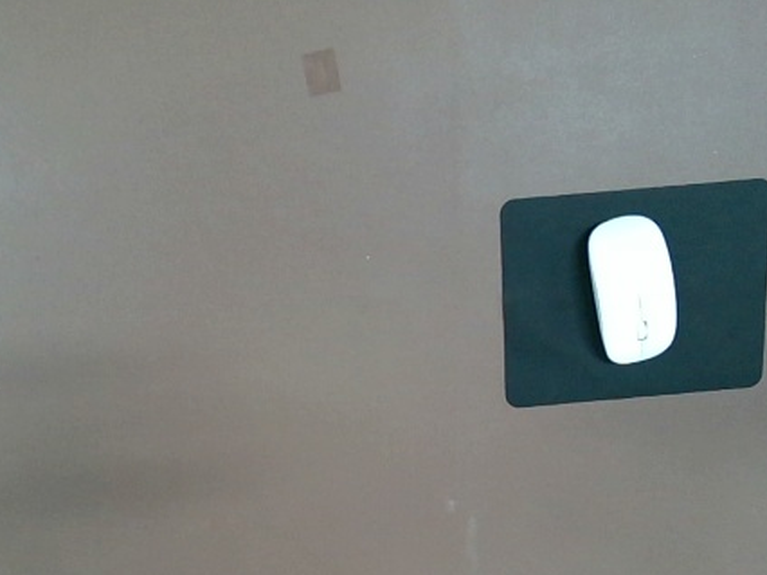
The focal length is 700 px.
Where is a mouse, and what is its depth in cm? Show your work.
Location: (631, 287)
Edge pixels: (623, 217), (643, 358)
Apparent size = √((643 − 623)² + (358 − 217)²) = 142 px
True size ≈ 10.8 cm
Depth = focal length × true size ÷ apparent size = 700 × 10.8 ÷ 142 = 53.2 cm
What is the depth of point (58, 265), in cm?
53.1
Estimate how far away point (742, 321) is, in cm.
54.8
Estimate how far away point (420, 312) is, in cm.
54.3
